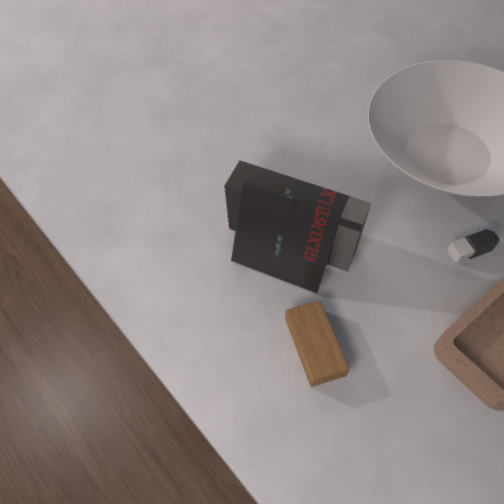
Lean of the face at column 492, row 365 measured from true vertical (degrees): 90
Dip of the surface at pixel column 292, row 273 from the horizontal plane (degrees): 66
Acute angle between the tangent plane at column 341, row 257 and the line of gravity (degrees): 0
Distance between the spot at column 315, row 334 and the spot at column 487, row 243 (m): 0.179
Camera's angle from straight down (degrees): 31
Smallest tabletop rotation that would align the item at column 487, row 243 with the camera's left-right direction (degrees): 21
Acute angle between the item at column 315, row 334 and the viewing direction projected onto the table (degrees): 15
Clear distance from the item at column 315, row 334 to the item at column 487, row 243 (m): 0.133
